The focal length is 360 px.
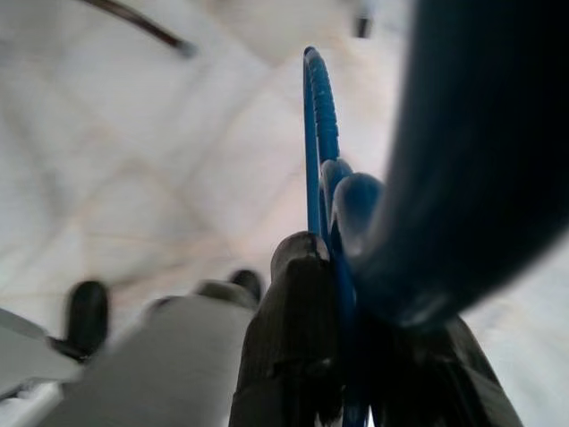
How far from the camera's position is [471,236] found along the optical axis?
7.9 centimetres

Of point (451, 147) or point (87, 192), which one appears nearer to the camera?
point (451, 147)

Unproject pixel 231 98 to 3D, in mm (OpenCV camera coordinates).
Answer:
(-101, -217, 678)

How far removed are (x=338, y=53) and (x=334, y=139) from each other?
2.094 ft

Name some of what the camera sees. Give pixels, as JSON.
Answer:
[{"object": "blue plastic hanger", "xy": [316, 133]}]

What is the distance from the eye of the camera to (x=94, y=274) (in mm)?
646

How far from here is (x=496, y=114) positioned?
7.5 centimetres

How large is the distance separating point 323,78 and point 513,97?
0.292ft

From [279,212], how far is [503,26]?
59.2 cm

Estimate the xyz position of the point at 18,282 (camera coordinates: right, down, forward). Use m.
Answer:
(-0.478, 0.124, 0.647)

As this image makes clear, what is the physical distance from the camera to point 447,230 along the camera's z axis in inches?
3.19

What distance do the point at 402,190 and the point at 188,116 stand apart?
0.651 meters

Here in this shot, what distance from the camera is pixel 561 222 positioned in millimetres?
78

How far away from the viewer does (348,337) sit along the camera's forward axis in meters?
0.076

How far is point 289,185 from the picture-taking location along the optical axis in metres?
0.666

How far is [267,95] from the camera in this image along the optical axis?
67.9 cm

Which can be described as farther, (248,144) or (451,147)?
(248,144)
